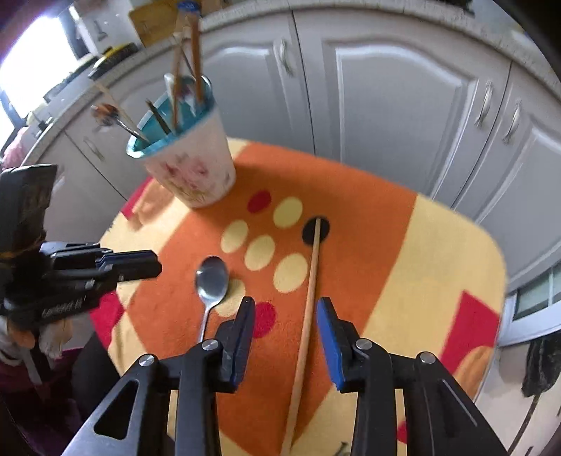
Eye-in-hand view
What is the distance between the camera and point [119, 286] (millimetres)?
~246 millimetres.

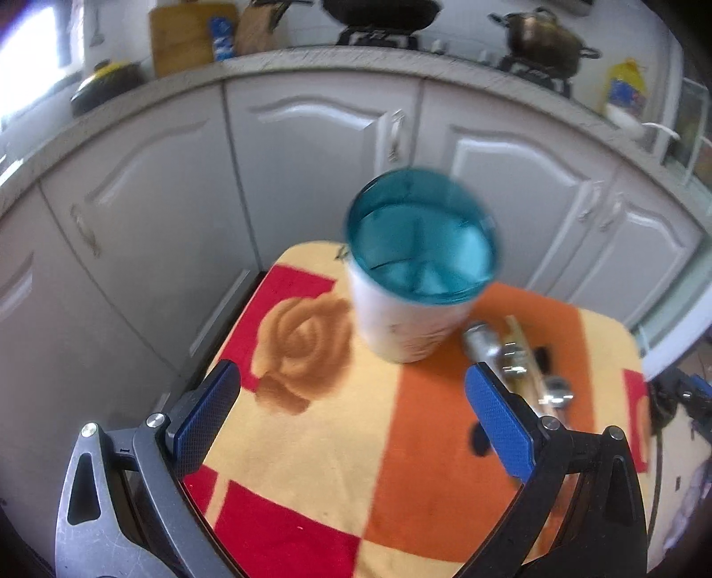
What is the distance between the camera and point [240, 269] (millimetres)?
~833 millimetres.

